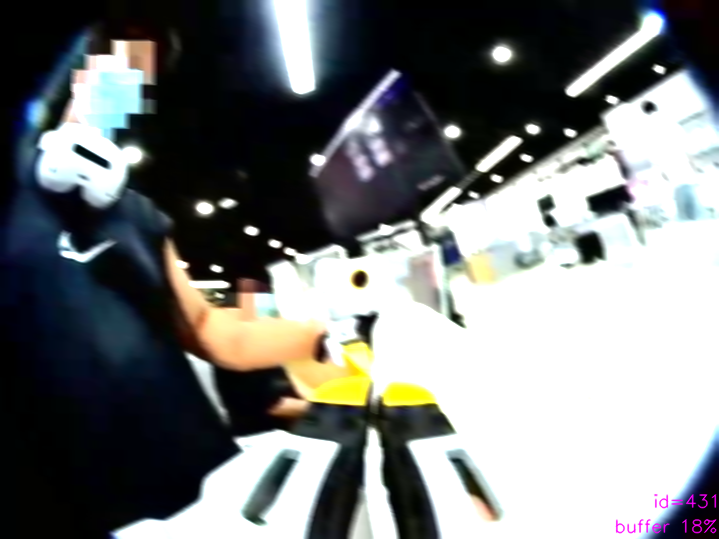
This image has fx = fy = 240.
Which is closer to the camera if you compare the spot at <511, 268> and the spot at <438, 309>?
the spot at <438, 309>
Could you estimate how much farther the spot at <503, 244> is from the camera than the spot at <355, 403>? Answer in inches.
179.5 inches
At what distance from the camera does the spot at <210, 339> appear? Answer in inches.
12.6 inches
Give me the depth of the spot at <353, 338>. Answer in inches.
8.1 inches
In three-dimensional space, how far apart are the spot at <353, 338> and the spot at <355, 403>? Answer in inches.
5.0 inches
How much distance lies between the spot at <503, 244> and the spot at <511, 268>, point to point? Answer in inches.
22.4 inches
